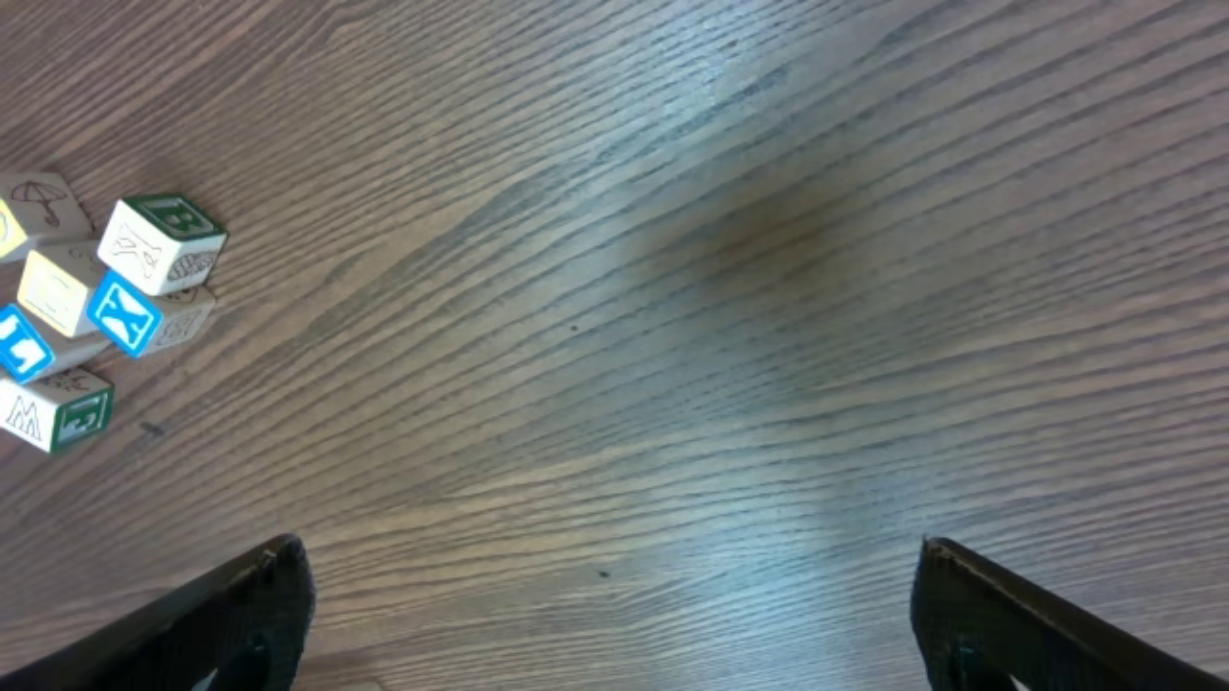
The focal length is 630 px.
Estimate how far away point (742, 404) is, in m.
0.26
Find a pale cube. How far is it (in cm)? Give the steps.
Position in the image: (164, 240)
Opposite edges: (138, 287), (183, 198)
Apparent size = √((183 − 138)² + (287 − 198)²) = 100 px
True size ≈ 4.3 cm
Distance = focal length × true size / apparent size = 630 × 4.3 / 100 = 27.1 cm
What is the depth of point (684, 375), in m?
0.26
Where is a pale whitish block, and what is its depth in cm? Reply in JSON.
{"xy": [45, 219], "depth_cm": 27.2}
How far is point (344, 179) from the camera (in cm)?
26.0
